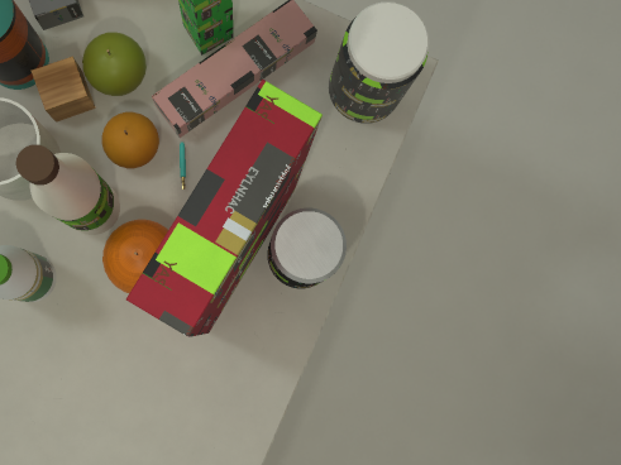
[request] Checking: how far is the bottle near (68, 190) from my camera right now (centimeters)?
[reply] 64.9 cm.
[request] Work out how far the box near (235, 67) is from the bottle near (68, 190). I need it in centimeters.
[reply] 25.4 cm.
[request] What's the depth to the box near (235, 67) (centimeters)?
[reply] 81.5 cm.
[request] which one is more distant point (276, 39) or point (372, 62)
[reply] Point (276, 39).
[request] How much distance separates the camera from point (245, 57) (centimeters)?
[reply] 81.7 cm.
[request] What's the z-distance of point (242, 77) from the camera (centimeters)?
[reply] 81.4 cm.
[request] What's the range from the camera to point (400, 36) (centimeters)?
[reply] 71.7 cm.
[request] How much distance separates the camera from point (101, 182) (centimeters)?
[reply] 72.1 cm.
